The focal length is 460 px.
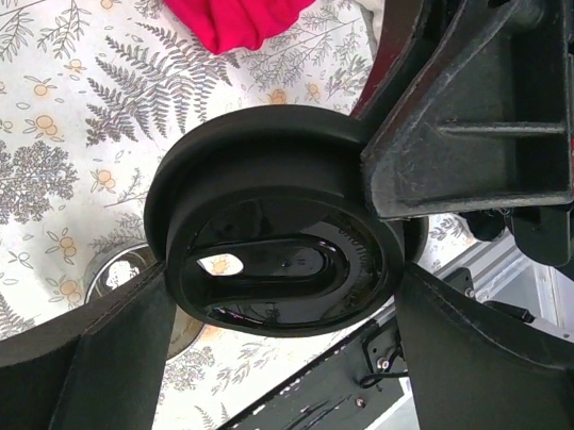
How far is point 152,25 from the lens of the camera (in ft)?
1.275

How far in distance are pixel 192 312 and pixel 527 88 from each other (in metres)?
0.129

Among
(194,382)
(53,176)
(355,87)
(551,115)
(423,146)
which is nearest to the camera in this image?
(423,146)

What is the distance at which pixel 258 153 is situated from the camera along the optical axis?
0.390ft

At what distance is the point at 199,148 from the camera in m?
0.121

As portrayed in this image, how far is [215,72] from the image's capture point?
1.386 ft

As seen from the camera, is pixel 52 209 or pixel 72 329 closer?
pixel 72 329

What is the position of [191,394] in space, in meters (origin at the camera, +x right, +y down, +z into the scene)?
(-0.092, 0.172, 0.441)

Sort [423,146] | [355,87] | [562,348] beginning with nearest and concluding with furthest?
[562,348] → [423,146] → [355,87]

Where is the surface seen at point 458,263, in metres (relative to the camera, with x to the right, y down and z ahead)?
(0.239, 0.068, 0.635)

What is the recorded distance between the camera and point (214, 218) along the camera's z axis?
12.5cm

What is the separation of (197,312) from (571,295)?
821 mm

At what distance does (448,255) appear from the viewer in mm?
624

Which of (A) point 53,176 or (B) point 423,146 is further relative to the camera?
(A) point 53,176

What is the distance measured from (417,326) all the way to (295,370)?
408 millimetres

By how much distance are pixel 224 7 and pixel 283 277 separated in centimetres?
32.9

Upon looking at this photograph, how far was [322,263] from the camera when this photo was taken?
0.137m

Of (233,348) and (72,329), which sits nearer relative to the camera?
(72,329)

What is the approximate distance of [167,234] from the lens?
0.130 metres

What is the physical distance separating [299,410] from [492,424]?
469 mm

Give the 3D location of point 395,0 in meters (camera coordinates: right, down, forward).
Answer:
(0.041, -0.080, 0.168)

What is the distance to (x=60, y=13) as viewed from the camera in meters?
0.352

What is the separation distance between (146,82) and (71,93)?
60mm
